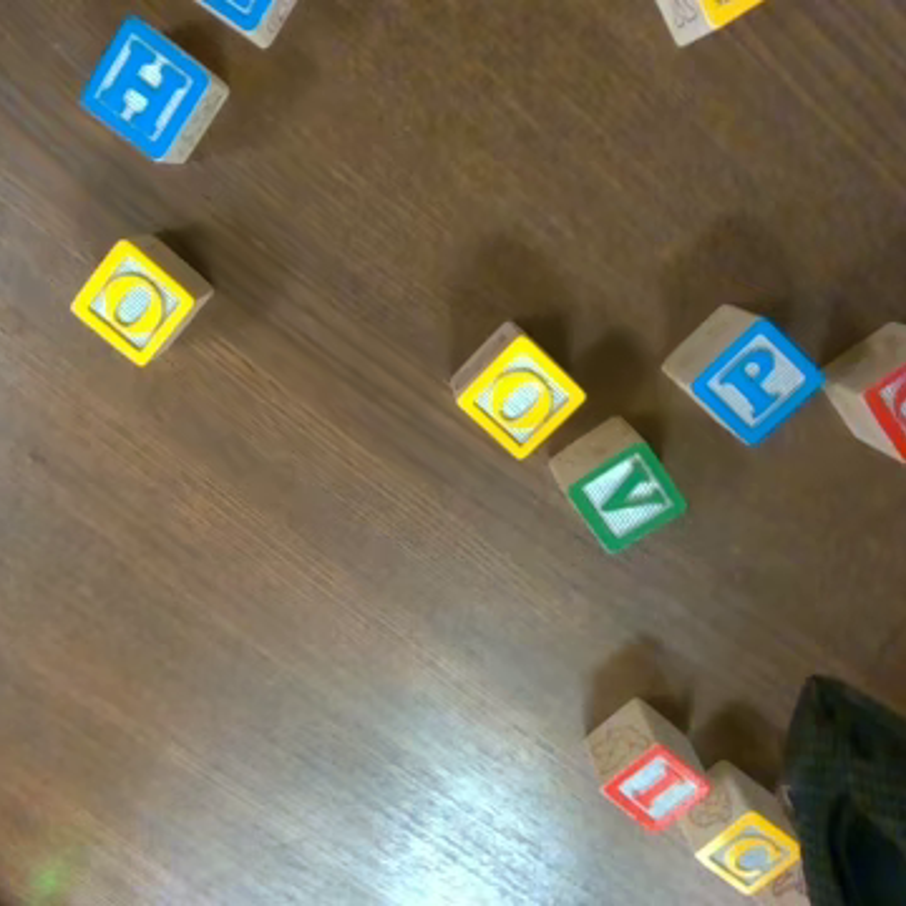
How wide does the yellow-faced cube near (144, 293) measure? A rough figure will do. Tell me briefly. A grasp on the yellow-faced cube near (144, 293) requires a jaw opening of about 0.03 meters.
